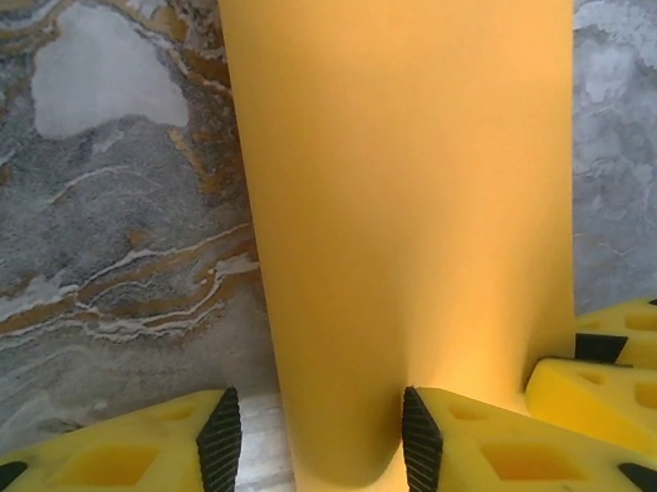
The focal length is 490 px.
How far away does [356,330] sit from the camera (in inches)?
3.71

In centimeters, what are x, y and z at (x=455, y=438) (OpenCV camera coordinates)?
(1.8, 2.7, 7.0)

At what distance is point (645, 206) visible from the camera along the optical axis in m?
0.170

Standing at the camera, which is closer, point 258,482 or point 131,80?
point 131,80

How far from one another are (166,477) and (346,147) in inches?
2.21

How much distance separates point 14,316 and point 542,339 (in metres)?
0.119

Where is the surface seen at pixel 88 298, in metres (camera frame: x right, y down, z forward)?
(-0.037, 0.008, 0.075)

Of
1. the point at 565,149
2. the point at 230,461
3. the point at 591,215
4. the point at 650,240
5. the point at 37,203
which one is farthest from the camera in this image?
the point at 650,240

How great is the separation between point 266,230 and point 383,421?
0.049 m

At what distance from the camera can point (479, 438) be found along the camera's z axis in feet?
0.230

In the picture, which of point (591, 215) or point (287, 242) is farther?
point (591, 215)

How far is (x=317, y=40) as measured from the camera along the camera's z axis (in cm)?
7.7

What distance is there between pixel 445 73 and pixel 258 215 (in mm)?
45

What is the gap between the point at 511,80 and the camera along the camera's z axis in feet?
0.345

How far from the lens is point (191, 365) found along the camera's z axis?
0.288 ft

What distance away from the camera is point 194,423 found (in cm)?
7.4

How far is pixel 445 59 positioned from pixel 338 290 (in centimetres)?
4.8

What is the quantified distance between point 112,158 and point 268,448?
66mm

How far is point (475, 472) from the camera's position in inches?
2.43

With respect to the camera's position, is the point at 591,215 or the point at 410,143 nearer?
the point at 410,143

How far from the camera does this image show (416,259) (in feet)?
0.327

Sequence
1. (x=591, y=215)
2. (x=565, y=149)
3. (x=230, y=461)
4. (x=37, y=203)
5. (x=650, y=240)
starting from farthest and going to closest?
(x=650, y=240) → (x=591, y=215) → (x=565, y=149) → (x=230, y=461) → (x=37, y=203)

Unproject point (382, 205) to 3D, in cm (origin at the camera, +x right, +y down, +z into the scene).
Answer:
(1.0, -0.8, 9.2)
